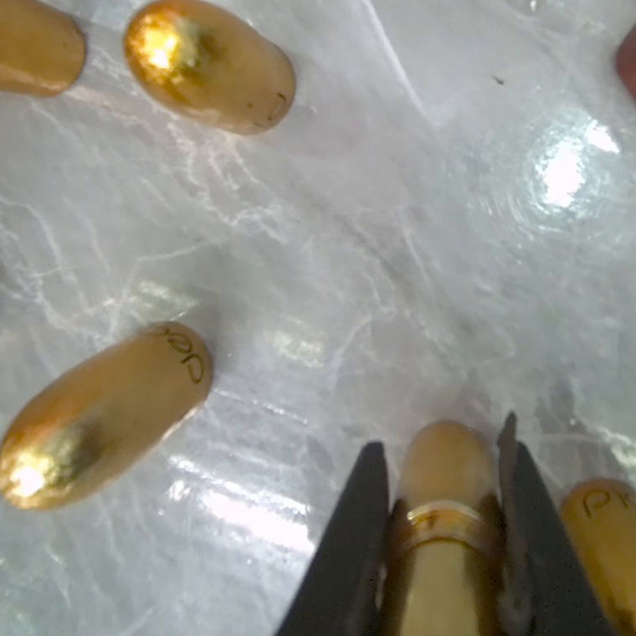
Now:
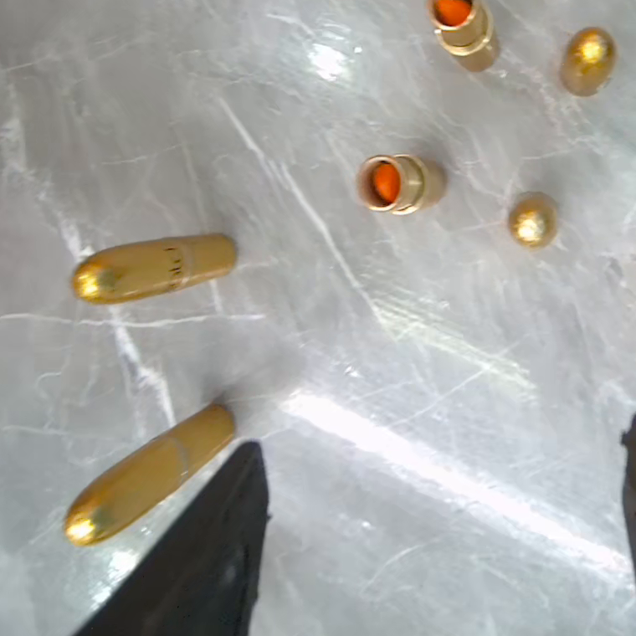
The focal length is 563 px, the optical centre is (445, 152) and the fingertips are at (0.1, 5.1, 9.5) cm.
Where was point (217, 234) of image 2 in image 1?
out of view
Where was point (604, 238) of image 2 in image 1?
[295, 401]
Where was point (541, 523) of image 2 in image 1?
out of view
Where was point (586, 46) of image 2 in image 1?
[148, 35]
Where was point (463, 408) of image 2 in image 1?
out of view
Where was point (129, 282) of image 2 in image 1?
out of view
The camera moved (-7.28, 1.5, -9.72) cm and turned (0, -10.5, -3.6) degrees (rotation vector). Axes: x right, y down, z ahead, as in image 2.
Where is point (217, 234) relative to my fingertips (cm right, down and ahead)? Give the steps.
Same point in image 1: out of view, so can't triangulate
Depth by eye ≈ 23.8 cm
Right of the camera ≈ -9.7 cm
Down from the camera ≈ 3.3 cm
From the fingertips = (right, down, depth) − fingertips = (-9.7, 3.3, 23.8) − (0.1, 5.1, 9.5) = (-9.8, -1.8, 14.3) cm
If I closed now, would that point be between the fingertips? no
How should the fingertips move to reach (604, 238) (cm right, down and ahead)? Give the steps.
Same point in image 1: (295, 401)
Lens distortion: small
Without the rotation = (295, 401) rotated by (0, 10.5, 3.6) degrees = (387, 386)
Shift in x = 387 − 604 = -217 px
Pixels from centre = 387 − 445 = -58 px
Depth = (focal length × move right − pixels from centre × move ahead) ÷ shift = (563 × (-7.28) − (-58) × (-9.72)) ÷ (-217) = (-4098.64 − 563.76) ÷ (-217) = -4662.4 ÷ (-217) = 21.5 cm
Right of the camera ≈ 6.1 cm
Down from the camera ≈ 3.1 cm
From the fingertips = (right, down, depth) − fingertips = (6.1, 3.1, 21.5) − (0.1, 5.1, 9.5) = (6.0, -2.0, 12.0) cm
If I closed now, would that point be between the fingertips? no
